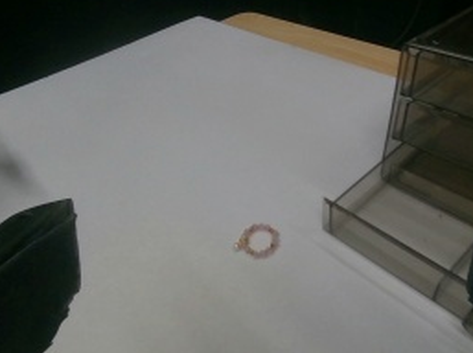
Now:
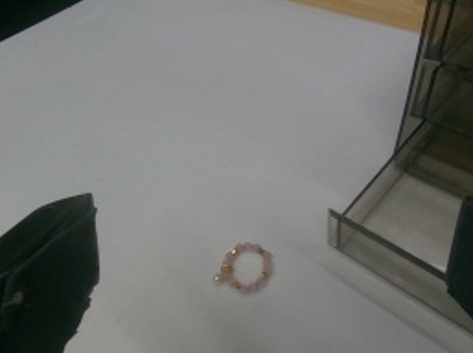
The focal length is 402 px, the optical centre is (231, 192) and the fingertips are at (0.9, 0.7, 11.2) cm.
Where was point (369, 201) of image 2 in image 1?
[357, 201]
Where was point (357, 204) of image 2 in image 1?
[346, 198]
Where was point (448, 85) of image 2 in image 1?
[423, 117]
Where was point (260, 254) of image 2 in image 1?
[270, 232]
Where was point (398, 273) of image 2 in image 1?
[381, 255]
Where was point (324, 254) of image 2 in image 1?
[320, 236]
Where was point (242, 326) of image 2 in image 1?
[252, 280]
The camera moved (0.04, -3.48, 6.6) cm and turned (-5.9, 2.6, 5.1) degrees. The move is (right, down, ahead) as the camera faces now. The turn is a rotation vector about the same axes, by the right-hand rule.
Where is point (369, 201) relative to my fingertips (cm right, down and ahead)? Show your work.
Match in image 1: (357, 201)
Lens distortion: small
Without the rotation = (357, 201) rotated by (5.9, -2.6, -5.1) degrees = (336, 149)
Disparity in y = 149 - 201 = -52 px
Pixels from centre = 149 - 192 = -43 px
Depth = (focal length · move down - pixels from centre · move ahead) / disparity = (402 · (-3.48) - (-43) · 6.6) / (-52) = (-1398.96 - (-283.8)) / (-52) = -1115.16 / (-52) = 21.4 cm
Right of the camera = (x - centre x) · depth / focal length = (369 - 231) · 21.4 / 402 = 7.3 cm
Down from the camera = (y - centre y) · depth / focal length = (201 - 192) · 21.4 / 402 = 0.5 cm
From the fingertips = (right, down, depth) - fingertips = (7.3, 0.5, 21.4) - (0.9, 0.7, 11.2) = (6.4, -0.2, 10.2) cm
Between the fingers? no
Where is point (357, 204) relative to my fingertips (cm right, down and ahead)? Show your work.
Match in image 1: (346, 198)
Lens distortion: small
Without the rotation = (346, 198) rotated by (5.9, -2.6, -5.1) degrees = (325, 147)
Disparity in y = 147 - 204 = -57 px
Pixels from centre = 147 - 192 = -45 px
Depth = (focal length · move down - pixels from centre · move ahead) / disparity = (402 · (-3.48) - (-45) · 6.6) / (-57) = (-1398.96 - (-297)) / (-57) = -1101.96 / (-57) = 19.3 cm
Right of the camera = (x - centre x) · depth / focal length = (357 - 231) · 19.3 / 402 = 6.0 cm
Down from the camera = (y - centre y) · depth / focal length = (204 - 192) · 19.3 / 402 = 0.6 cm
From the fingertips = (right, down, depth) - fingertips = (6.0, 0.6, 19.3) - (0.9, 0.7, 11.2) = (5.1, -0.1, 8.1) cm
Between the fingers? no
